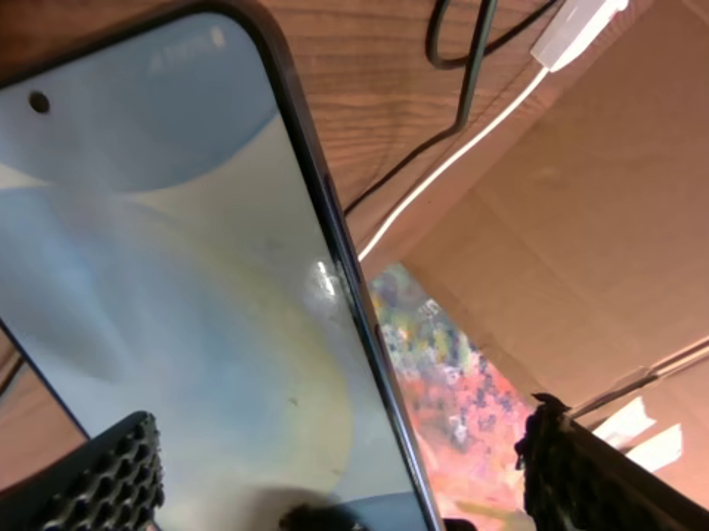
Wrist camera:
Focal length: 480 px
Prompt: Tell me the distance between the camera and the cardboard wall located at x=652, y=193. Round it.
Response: ~76 cm

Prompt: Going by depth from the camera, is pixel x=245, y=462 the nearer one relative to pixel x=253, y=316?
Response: no

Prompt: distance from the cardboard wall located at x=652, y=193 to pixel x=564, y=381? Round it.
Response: ~37 cm

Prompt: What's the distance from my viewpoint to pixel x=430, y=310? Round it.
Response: ~101 cm

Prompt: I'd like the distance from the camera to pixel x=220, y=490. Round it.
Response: ~11 cm

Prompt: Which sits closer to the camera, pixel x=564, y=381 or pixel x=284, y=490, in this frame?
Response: pixel x=284, y=490

